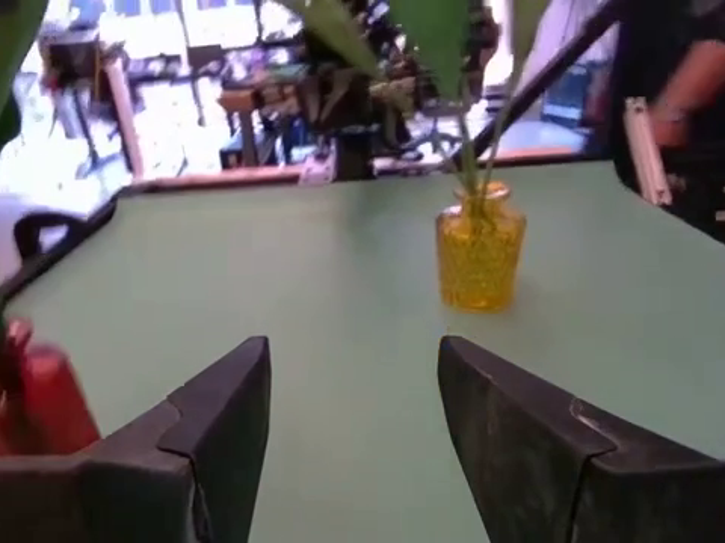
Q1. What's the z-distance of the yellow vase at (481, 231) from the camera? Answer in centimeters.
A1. 38.7 cm.

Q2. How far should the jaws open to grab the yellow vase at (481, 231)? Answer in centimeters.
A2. 6.5 cm.

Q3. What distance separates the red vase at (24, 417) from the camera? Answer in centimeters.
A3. 19.8 cm.

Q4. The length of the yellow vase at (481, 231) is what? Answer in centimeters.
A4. 9.1 cm.

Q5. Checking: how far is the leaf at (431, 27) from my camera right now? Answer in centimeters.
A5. 31.7 cm.

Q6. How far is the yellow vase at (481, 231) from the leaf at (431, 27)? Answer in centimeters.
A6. 15.5 cm.

